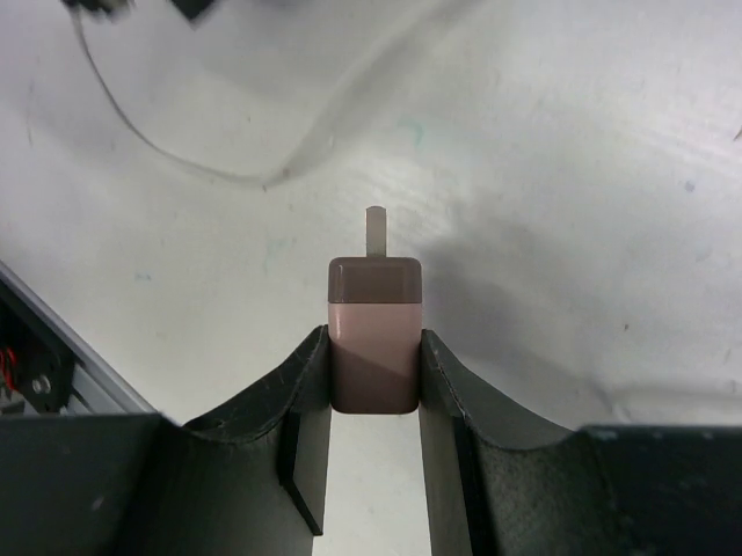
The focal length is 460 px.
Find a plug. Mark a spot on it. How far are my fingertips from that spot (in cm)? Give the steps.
Where the fingertips would meet: at (376, 340), depth: about 14.9 cm
Plug: at (373, 336), depth: about 12.7 cm
Ahead = object depth - fingertip depth = 12.7 - 14.9 = -2.2 cm
Right of the fingertips: about 0.0 cm
Down from the fingertips: about -0.4 cm
Total distance = sqrt(ahead^2 + right^2 + down^2) = sqrt((-2.2)^2 + 0.0^2 + (-0.4)^2) = 2.2 cm
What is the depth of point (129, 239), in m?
0.28
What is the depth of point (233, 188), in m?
0.23
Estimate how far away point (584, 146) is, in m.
0.15
